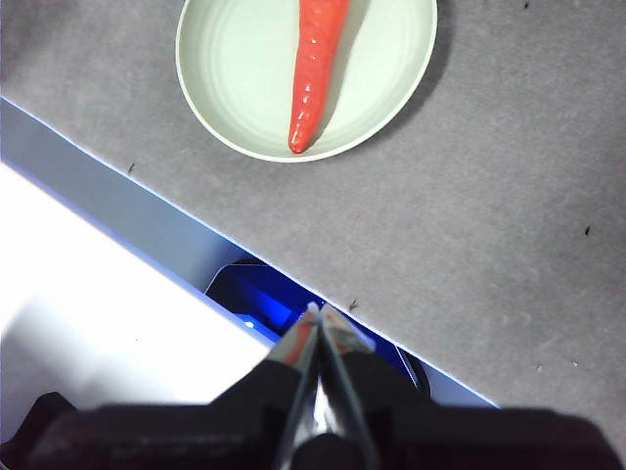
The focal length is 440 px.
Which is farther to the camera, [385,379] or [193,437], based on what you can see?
[385,379]

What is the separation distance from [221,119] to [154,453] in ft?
1.08

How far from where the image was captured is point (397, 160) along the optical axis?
12.94 inches

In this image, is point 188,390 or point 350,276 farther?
point 188,390

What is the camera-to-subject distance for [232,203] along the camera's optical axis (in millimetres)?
356

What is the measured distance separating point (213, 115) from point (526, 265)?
26.0cm

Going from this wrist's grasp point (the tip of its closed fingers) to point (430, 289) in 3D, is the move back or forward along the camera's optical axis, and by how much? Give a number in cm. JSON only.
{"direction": "forward", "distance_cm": 17.8}

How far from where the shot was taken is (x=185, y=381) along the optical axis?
349 mm

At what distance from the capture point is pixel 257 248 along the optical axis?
34.6 cm

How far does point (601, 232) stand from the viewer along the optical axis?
11.44 inches

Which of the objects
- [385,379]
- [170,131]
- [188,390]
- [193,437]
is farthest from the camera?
[170,131]

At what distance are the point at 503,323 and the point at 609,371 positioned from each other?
6.9 cm

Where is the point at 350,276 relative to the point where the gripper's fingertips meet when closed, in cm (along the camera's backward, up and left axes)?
(-19.3, -0.6, -2.2)

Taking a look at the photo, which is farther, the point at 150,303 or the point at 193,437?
the point at 150,303

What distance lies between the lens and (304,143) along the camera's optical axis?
12.88 inches

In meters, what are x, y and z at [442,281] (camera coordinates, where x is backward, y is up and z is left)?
(-0.311, -0.034, -0.086)

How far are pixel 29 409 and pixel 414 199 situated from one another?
14.76 inches

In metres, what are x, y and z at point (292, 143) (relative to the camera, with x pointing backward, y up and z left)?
(-0.327, 0.067, 0.021)

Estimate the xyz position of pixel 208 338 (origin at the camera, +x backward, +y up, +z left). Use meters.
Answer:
(-0.341, -0.081, 0.086)

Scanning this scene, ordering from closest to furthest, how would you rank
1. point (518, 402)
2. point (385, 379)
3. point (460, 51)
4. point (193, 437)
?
1. point (193, 437)
2. point (385, 379)
3. point (518, 402)
4. point (460, 51)

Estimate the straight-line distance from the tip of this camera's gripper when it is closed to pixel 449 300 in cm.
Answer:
19.7

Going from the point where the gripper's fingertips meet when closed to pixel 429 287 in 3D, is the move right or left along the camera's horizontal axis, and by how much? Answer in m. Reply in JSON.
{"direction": "right", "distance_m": 0.077}

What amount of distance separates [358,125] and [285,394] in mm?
271

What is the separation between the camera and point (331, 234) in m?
0.33

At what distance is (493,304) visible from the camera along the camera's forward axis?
301mm

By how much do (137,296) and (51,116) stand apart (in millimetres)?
190

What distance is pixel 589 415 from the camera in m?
0.28
